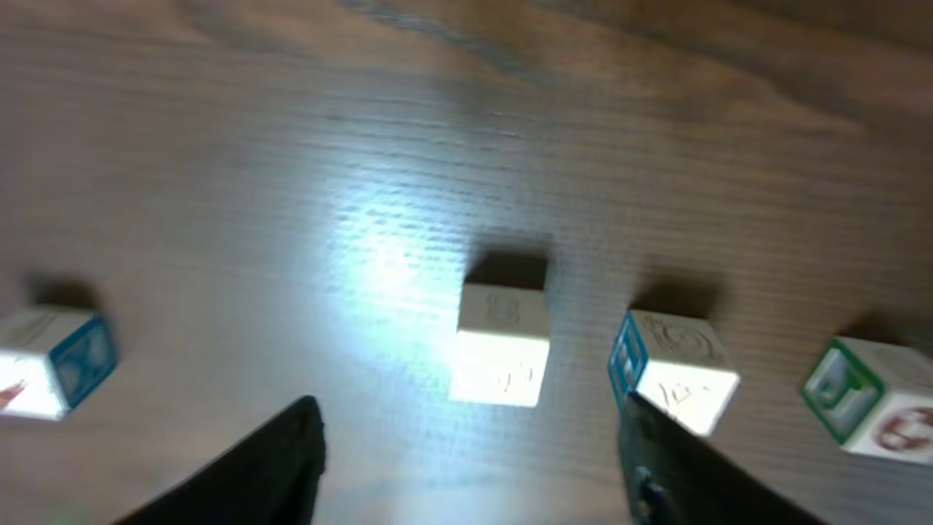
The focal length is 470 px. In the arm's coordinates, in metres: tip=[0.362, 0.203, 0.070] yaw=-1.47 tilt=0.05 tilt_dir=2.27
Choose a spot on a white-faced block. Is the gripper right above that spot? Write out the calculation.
White-faced block: pixel (668, 359)
Going straight down, the gripper lands at: (472, 255)
Offset right in the image: about 0.065 m
Offset up in the image: about -0.023 m
Image right, in the arm's axes = (cos(yaw), sin(yaw)) = (cos(-1.47), sin(-1.47)) = (0.101, -0.995)
Image up, in the arm's axes = (-sin(yaw), cos(yaw)) = (0.995, 0.101)
Move = offset right * image right + offset up * image up = 0.065 * (0.101, -0.995) + (-0.023) * (0.995, 0.101) = (-0.016, -0.067) m
Goal = tip + move = (0.362, 0.203) + (-0.016, -0.067) = (0.346, 0.136) m
Length of the move = sqrt((-0.016)^2 + (-0.067)^2) = 0.069 m
Lined up (within 0.02 m)? 0.069 >= 0.02, so no
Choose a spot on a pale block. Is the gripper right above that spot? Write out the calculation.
Pale block: pixel (503, 330)
Going straight down, the gripper lands at: (472, 255)
Offset right in the image: about 0.011 m
Offset up in the image: about -0.013 m
Image right, in the arm's axes = (cos(yaw), sin(yaw)) = (cos(-1.47), sin(-1.47)) = (0.101, -0.995)
Image up, in the arm's axes = (-sin(yaw), cos(yaw)) = (0.995, 0.101)
Move = offset right * image right + offset up * image up = 0.011 * (0.101, -0.995) + (-0.013) * (0.995, 0.101) = (-0.012, -0.012) m
Goal = tip + move = (0.362, 0.203) + (-0.012, -0.012) = (0.350, 0.191) m
Length of the move = sqrt((-0.012)^2 + (-0.012)^2) = 0.017 m
Lined up (within 0.02 m)? 0.017 < 0.02, so yes
